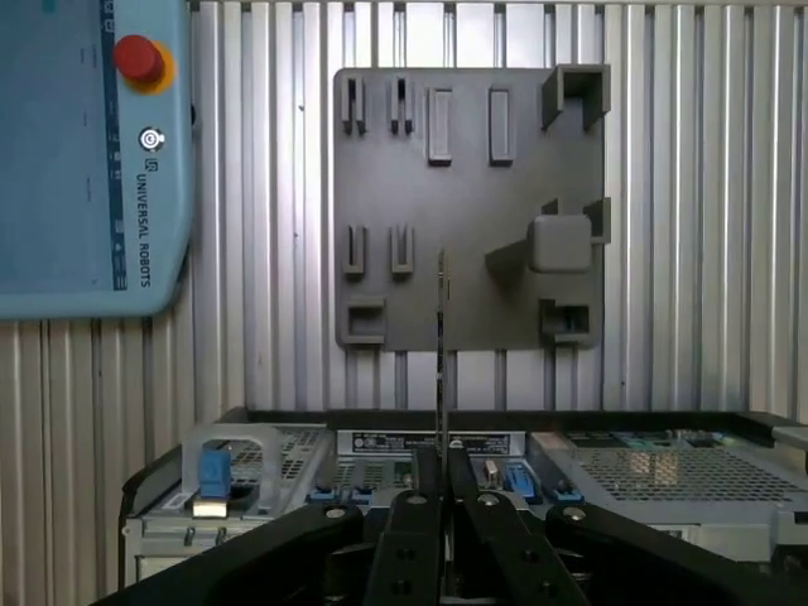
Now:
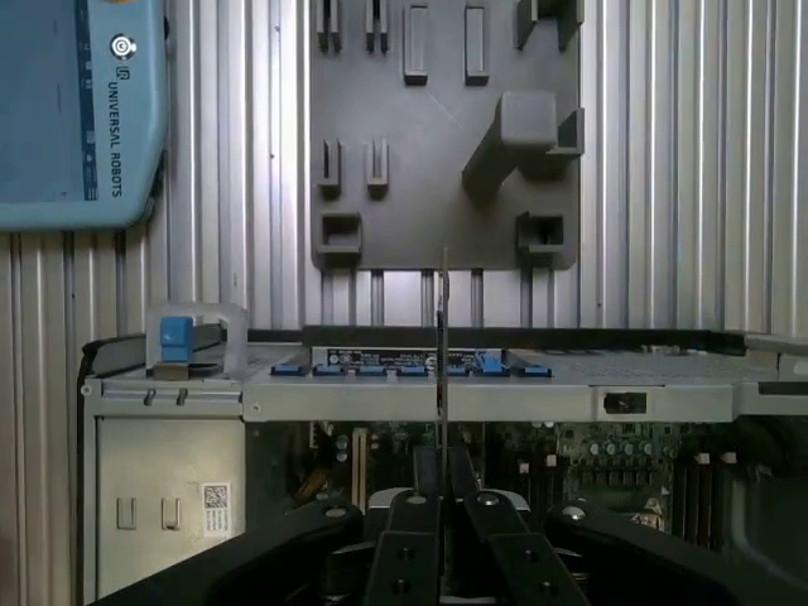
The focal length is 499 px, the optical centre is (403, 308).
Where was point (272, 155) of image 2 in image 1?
[296, 235]
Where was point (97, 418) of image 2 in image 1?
[138, 558]
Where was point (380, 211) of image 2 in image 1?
[404, 295]
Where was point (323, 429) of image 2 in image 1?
hidden
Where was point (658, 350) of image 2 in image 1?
[683, 436]
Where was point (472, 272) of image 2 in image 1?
[496, 351]
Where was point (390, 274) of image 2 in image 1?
[414, 354]
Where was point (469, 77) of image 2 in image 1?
[493, 160]
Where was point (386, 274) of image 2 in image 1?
[410, 354]
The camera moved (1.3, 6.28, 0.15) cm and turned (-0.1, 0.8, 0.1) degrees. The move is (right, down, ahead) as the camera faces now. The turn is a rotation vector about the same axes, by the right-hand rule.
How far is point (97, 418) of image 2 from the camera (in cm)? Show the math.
Same point in image 1: (138, 558)
Lens distortion: small
Corrected for the turn = (138, 558) rotated by (0.1, -0.8, -0.1) degrees = (130, 559)
Shift in y = 559 − 418 = 141 px
Pixels from centre = 559 − 308 = 251 px
Depth = (focal length × move down − pixels from centre × move ahead) / shift = (499 × 6.28 − 251 × 0.15) / 141 = (3133.72 − 37.65) / 141 = 3096.07 / 141 = 22.0 cm
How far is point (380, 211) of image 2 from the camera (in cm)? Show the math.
Same point in image 1: (404, 295)
Lens distortion: small
Corrected for the turn = (404, 295) rotated by (0.1, -0.8, -0.1) degrees = (397, 294)
Shift in y = 294 − 211 = 83 px
Pixels from centre = 294 − 308 = -14 px
Depth = (focal length × move down − pixels from centre × move ahead) / shift = (499 × 6.28 − (-14) × 0.15) / 83 = (3133.72 − (-2.1)) / 83 = 3135.82 / 83 = 37.8 cm
